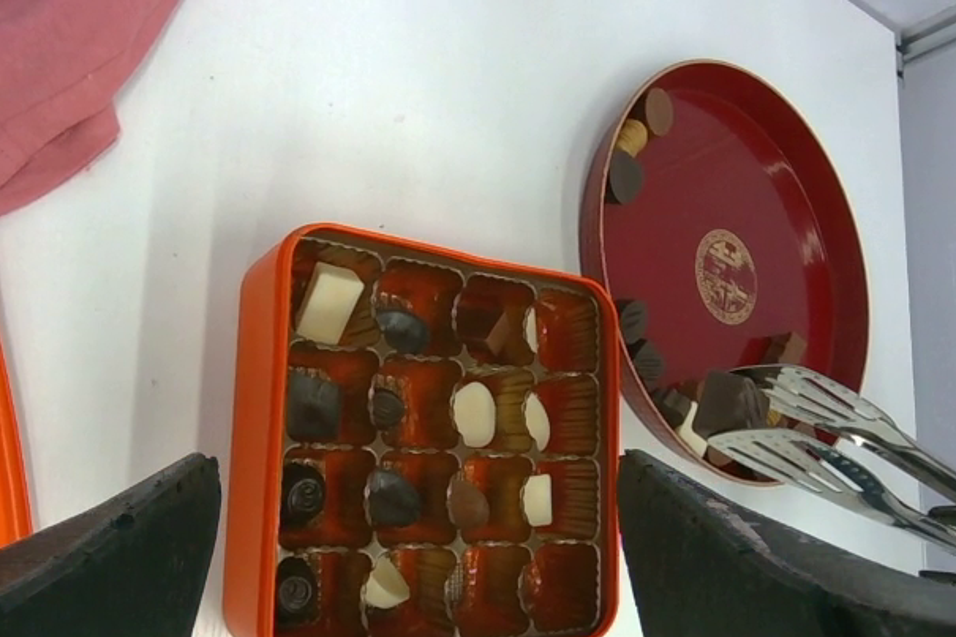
Report fingertip-to-orange box near (x=504, y=593) range. A rough figure will do. Reply in plain English.
About 21 cm straight-line.
